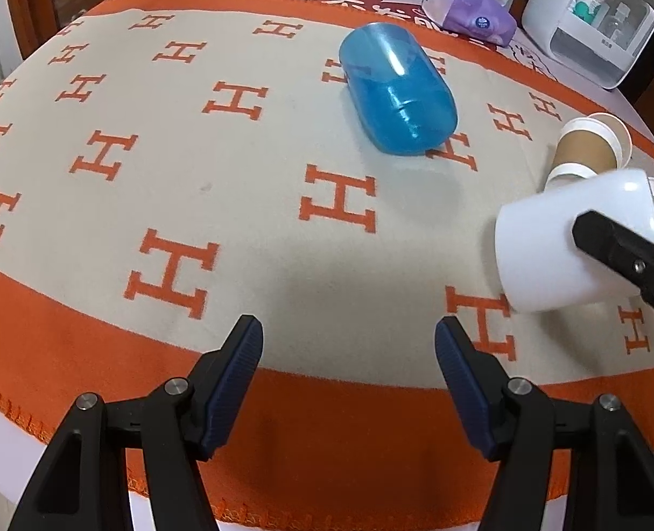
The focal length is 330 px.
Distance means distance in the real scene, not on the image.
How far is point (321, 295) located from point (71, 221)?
16.4 centimetres

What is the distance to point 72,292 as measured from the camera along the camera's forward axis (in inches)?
5.68

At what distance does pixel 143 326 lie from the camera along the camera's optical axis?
0.479 ft

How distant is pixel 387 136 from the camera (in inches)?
8.05

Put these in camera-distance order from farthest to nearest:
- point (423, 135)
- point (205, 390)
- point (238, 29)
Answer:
point (238, 29) > point (423, 135) > point (205, 390)

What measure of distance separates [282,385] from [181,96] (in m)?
0.226

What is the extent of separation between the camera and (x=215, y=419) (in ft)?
0.246

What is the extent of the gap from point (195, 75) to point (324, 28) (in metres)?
0.171

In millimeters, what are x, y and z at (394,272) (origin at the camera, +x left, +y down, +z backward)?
(-38, 4, -182)

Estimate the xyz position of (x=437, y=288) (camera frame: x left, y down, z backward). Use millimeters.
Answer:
(-63, 14, -181)

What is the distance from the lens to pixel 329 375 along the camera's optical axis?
15.2cm

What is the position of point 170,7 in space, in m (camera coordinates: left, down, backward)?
(0.224, -0.340, -0.309)

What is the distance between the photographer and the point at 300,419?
0.459 ft

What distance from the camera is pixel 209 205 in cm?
18.3

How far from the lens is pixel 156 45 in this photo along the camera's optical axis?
0.257 metres

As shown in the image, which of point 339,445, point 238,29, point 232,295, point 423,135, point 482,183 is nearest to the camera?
point 339,445

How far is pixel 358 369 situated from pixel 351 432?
0.103 feet

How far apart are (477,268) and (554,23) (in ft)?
1.917

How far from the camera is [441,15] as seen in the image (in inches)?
14.41

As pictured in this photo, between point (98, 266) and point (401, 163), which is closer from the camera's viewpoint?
point (98, 266)

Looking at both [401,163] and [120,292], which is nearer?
[120,292]

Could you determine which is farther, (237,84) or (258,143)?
(237,84)

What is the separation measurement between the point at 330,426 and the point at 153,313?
0.101m
